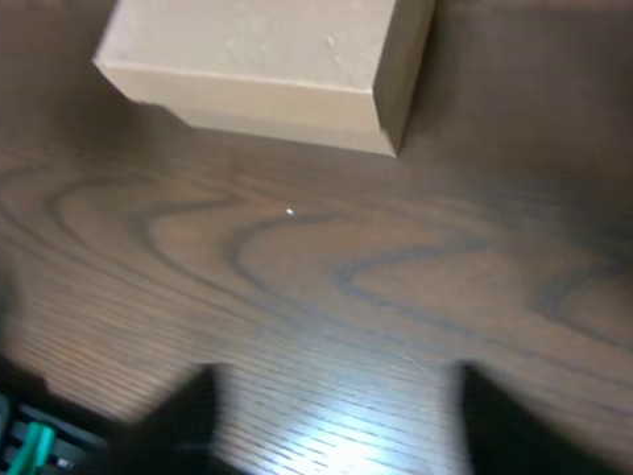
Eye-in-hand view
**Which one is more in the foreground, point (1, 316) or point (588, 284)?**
point (588, 284)

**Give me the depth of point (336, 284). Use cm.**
31.9

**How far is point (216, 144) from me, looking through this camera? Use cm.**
37.7

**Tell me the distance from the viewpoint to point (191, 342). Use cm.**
34.8

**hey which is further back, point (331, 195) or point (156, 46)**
point (331, 195)

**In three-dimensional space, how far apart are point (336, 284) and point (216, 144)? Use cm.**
16.5

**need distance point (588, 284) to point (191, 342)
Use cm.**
29.2

